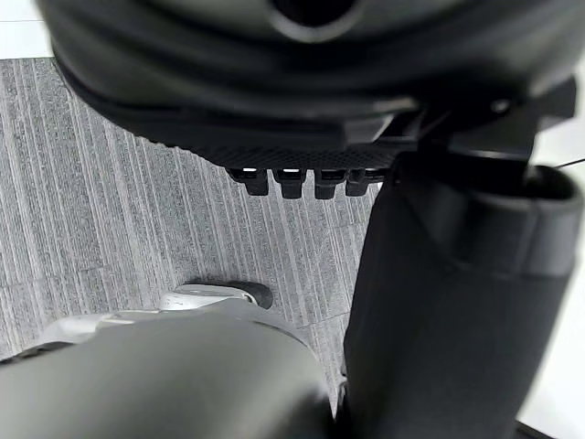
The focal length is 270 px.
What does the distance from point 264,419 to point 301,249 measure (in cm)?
61.0

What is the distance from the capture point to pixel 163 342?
8.6cm

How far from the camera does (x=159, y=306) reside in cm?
56.7

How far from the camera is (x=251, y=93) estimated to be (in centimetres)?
4.8

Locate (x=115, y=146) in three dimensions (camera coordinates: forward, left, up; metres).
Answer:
(0.554, 0.384, 0.175)

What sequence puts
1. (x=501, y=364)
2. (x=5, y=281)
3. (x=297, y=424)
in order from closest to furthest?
(x=501, y=364) → (x=297, y=424) → (x=5, y=281)

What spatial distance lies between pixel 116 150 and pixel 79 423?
63.0 cm

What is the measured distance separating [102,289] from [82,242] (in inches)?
3.85

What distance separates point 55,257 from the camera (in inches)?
20.25

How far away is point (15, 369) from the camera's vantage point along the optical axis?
0.075m

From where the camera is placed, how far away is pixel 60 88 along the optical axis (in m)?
0.526

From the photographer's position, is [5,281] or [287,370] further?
[5,281]

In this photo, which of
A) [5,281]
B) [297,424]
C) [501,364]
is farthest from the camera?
[5,281]

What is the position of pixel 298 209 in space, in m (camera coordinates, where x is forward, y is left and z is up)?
(0.677, 0.016, 0.059)

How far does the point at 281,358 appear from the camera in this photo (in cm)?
8.2

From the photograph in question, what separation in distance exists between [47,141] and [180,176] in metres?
0.238

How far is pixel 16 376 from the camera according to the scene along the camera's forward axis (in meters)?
0.073

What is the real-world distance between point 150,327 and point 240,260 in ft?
1.774

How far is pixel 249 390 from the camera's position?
2.80 inches

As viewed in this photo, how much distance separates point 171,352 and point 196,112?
68 millimetres

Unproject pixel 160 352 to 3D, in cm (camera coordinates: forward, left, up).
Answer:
(8.2, 4.3, -3.6)

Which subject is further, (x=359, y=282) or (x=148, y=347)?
(x=148, y=347)

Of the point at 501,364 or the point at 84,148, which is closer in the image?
the point at 501,364
